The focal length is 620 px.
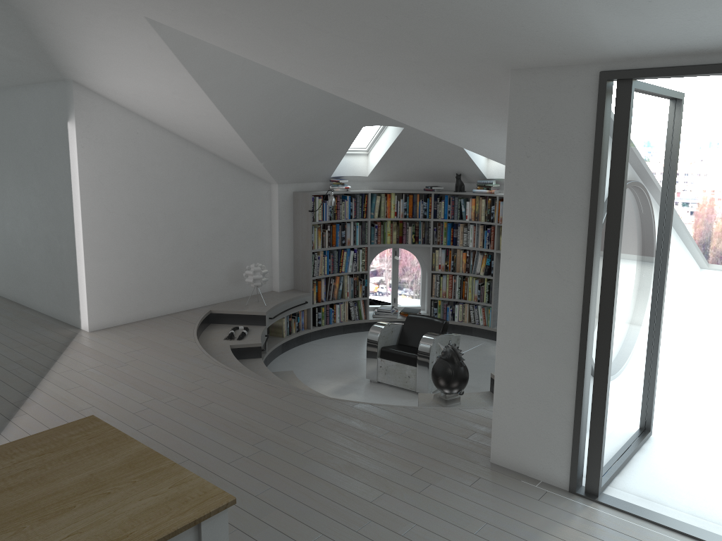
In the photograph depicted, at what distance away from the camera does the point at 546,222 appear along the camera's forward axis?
3590 mm

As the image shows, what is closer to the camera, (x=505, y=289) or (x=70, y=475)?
(x=70, y=475)

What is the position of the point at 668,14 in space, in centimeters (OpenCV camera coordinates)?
(136, -105, 276)

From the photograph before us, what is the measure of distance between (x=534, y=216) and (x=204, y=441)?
8.66ft

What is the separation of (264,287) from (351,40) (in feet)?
17.0

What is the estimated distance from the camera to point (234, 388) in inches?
204

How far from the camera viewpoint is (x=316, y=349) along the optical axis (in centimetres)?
835

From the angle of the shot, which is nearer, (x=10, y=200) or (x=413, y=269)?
(x=10, y=200)

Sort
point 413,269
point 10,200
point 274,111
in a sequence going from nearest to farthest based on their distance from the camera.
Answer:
point 274,111 < point 10,200 < point 413,269

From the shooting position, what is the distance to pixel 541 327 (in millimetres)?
3690

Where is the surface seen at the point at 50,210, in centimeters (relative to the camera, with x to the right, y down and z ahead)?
(-344, -45, 692)

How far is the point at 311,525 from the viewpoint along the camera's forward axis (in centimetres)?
334

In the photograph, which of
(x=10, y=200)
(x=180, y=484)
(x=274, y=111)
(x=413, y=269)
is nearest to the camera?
(x=180, y=484)

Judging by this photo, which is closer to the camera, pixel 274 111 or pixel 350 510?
pixel 350 510

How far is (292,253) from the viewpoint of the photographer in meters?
8.68

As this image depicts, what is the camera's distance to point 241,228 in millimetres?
8090

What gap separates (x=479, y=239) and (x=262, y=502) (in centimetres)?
596

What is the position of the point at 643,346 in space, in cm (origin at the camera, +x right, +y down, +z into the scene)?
(555, 186, 1228)

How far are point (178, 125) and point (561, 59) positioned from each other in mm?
4640

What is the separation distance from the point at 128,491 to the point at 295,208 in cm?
650

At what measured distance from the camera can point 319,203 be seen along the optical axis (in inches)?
334

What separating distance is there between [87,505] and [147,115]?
5.36m

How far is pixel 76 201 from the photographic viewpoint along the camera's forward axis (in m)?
6.49
